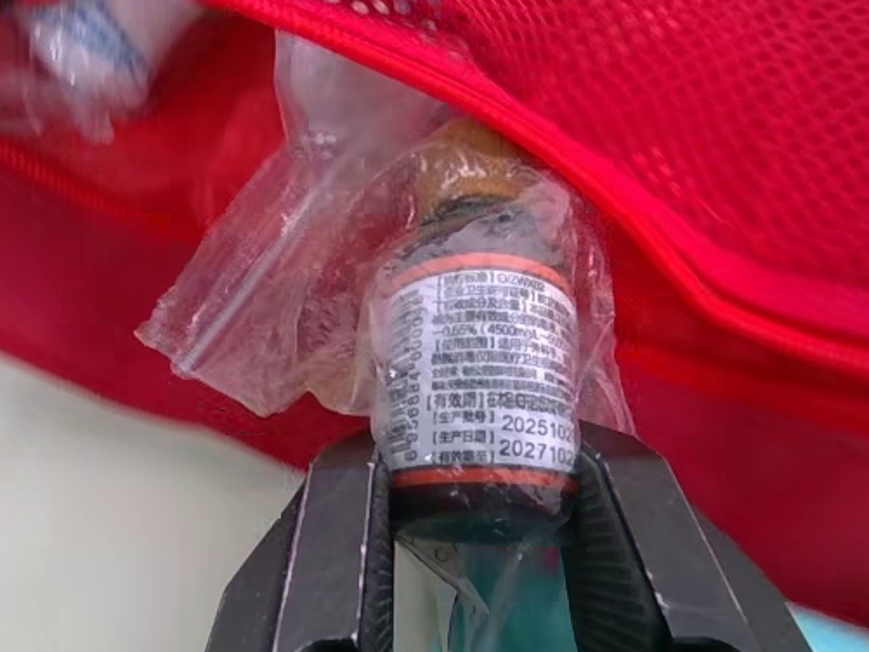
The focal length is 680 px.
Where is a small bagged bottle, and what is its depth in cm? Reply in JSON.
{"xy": [474, 325], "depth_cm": 7.9}
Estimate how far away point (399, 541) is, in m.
0.083
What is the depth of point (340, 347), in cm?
9.7
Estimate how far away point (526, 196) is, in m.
0.090
